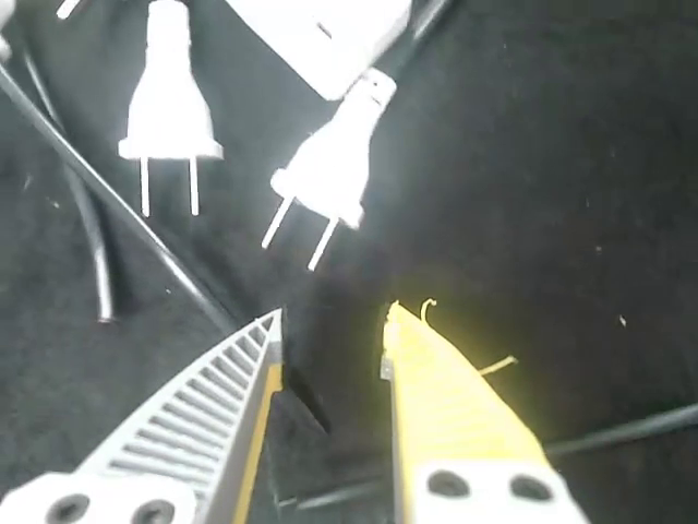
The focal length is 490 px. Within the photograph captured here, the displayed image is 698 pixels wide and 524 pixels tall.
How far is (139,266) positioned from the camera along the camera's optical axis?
5.44 inches

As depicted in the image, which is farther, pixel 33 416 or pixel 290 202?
pixel 33 416

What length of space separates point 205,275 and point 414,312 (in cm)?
5.8

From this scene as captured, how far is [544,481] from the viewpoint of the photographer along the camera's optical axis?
0.237ft

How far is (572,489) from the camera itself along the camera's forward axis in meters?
0.13

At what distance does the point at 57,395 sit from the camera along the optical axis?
14.3cm

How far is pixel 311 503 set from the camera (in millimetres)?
139

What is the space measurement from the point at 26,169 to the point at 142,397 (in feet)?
0.24

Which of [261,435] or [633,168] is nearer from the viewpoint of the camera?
[261,435]

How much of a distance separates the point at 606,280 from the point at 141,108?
0.412 feet

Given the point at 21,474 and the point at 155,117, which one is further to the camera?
the point at 21,474

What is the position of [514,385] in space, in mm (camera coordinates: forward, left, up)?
(133, -47, -35)

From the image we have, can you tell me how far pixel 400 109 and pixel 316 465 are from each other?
0.10m

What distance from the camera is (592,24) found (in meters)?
0.12

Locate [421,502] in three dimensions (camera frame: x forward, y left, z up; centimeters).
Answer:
(7.0, -1.2, -3.5)

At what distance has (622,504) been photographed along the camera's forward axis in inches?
5.21

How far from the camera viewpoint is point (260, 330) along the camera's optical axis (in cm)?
11.4

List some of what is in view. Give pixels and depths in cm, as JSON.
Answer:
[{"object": "loose plug", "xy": [169, 109], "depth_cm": 12.3}, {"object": "desk", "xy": [545, 164], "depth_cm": 12.8}, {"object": "spare socket", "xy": [328, 33], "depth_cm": 11.1}]
